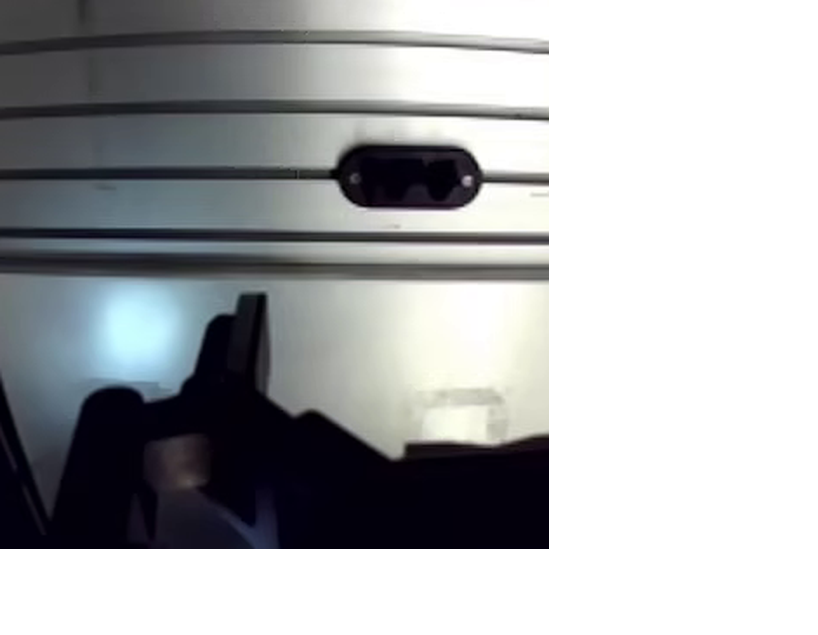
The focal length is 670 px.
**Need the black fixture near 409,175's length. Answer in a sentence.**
Based on the photo, the length of the black fixture near 409,175 is estimated at 11.0 cm.

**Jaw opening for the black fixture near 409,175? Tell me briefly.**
The black fixture near 409,175 has a width of 4.6 cm.

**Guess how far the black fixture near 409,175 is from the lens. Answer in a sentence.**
The black fixture near 409,175 is at a depth of 47.1 cm.

